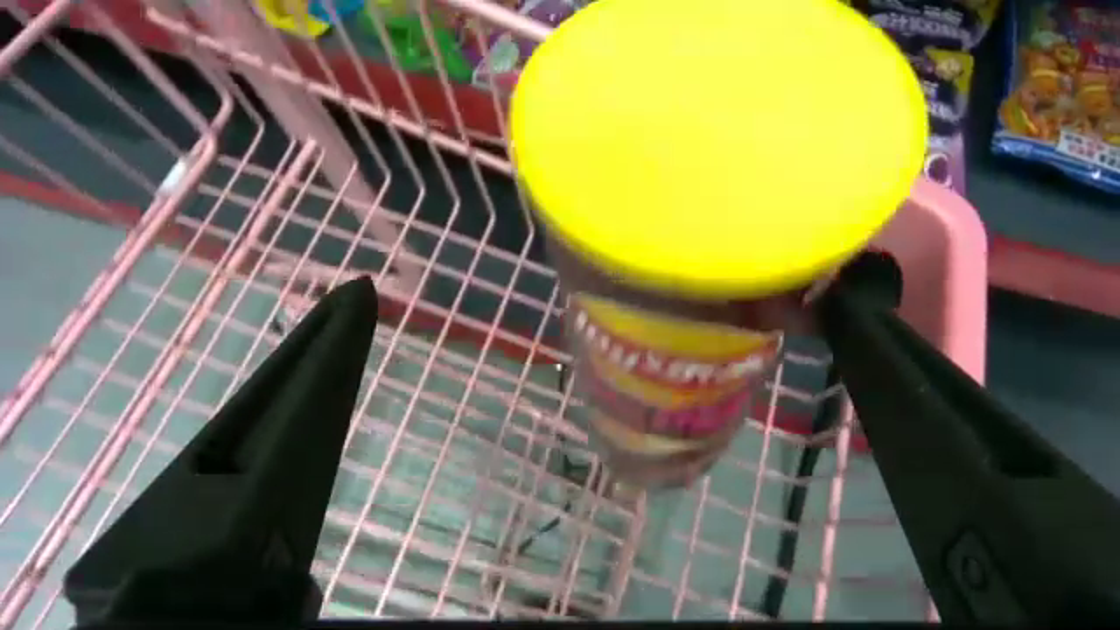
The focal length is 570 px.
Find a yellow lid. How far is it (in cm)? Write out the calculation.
Pixel: (718, 116)
Edge pixels: (513, 148), (924, 148)
Size in pixels = 924 - 513 = 411 px
Actual size ≈ 7.5 cm
Distance from the camera = focal length · actual size / size in pixels = 570 · 7.5 / 411 = 10.4 cm
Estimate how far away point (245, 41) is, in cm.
32.7
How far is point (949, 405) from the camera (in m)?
0.089
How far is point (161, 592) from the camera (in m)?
0.065
